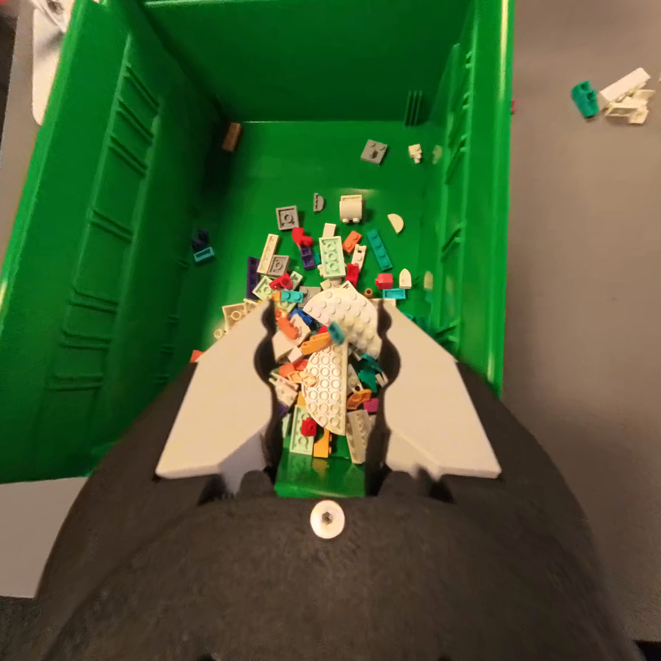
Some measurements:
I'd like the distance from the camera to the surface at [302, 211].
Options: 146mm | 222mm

222mm

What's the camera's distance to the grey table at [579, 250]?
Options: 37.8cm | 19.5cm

19.5cm

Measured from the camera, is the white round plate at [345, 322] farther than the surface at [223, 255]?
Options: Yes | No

No

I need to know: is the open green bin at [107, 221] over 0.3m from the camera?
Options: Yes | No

No

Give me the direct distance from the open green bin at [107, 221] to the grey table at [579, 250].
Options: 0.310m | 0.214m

0.310m

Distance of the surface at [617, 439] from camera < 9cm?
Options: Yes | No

No

